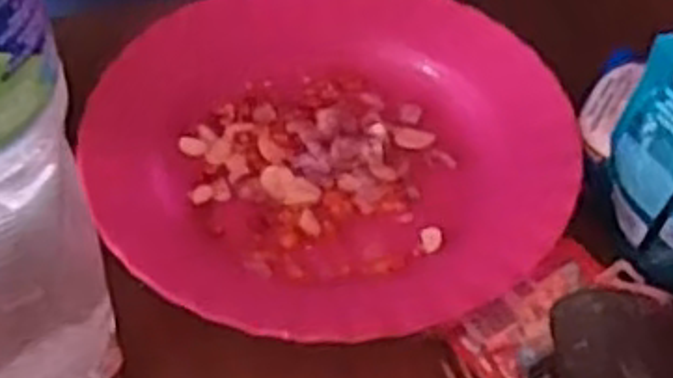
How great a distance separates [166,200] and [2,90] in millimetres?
194

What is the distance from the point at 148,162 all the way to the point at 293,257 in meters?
0.09

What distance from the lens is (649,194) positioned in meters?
0.48

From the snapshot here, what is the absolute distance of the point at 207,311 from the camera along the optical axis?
45.2 centimetres

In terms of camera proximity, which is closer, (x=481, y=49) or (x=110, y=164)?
(x=110, y=164)

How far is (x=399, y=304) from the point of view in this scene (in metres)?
0.47

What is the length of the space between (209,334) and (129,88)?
15.2 cm

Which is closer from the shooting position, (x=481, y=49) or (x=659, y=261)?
(x=659, y=261)

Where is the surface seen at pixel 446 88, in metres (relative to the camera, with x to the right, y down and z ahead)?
(0.054, -0.049, 0.563)

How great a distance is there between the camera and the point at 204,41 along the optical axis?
0.57 meters

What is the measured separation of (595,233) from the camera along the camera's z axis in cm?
51.1

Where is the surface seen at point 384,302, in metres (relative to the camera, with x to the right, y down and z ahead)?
(0.020, 0.046, 0.466)

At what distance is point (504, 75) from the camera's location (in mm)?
557

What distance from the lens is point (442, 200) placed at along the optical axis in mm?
526

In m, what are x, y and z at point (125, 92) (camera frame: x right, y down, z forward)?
(-0.100, -0.046, 0.544)

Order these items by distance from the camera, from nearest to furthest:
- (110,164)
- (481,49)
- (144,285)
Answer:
(144,285) < (110,164) < (481,49)

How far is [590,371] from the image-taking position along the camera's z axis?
420 mm

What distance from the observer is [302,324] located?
45.2cm

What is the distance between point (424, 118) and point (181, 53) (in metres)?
0.12

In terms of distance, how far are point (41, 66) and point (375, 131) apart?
0.770 ft

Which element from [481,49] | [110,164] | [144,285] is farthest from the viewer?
[481,49]

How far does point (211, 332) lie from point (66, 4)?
499 millimetres
